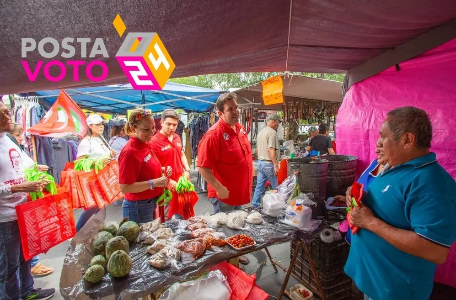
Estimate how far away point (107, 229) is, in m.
2.10
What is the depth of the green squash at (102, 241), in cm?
189.7
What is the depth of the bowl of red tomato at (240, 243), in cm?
208.2
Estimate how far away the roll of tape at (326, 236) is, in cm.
253.1
